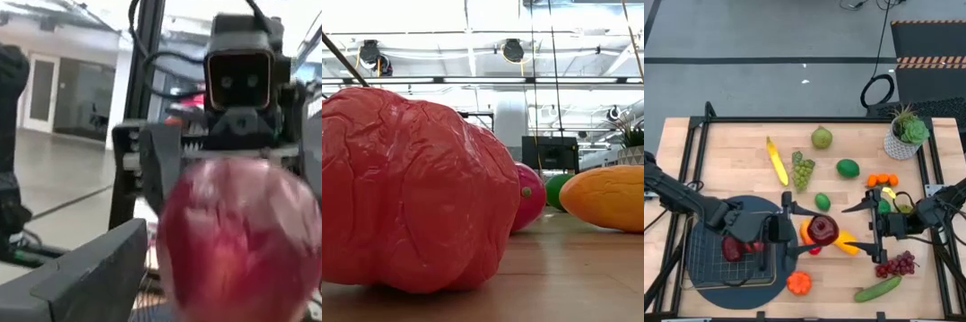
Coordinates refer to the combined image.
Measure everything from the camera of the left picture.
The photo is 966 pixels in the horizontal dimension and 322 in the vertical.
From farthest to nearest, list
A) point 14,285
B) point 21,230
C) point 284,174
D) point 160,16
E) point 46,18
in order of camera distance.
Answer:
point 46,18
point 21,230
point 160,16
point 284,174
point 14,285

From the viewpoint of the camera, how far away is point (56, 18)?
17.712 feet

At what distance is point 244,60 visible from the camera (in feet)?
0.731

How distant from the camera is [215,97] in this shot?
24.3cm

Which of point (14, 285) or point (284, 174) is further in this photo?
point (284, 174)

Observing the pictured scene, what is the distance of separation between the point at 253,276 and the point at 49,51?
5878 mm

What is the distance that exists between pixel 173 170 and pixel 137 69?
44.4cm

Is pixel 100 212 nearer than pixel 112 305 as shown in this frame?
No

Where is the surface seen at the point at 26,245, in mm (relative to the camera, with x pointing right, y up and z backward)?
(-269, -175, -741)

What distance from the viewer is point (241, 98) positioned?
0.240 m

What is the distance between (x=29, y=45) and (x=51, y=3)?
0.805 metres

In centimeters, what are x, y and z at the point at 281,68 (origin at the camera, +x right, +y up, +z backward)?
(8.4, 6.5, -22.5)

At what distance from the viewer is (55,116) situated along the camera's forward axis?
5.625 metres

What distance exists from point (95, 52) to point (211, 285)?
558.5 centimetres

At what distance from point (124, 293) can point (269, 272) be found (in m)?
0.058

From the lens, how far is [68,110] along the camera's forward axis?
557.3 centimetres

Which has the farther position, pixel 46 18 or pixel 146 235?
pixel 46 18

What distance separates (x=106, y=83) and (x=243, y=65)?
17.599 ft

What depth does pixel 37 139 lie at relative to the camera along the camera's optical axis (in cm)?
580.3

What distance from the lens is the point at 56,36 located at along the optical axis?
5.440 m

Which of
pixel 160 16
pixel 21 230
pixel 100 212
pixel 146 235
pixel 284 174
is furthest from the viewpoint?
pixel 100 212

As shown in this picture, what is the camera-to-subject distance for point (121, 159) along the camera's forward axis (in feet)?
0.830

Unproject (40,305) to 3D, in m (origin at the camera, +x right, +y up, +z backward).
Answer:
(-0.020, -0.024, -0.060)
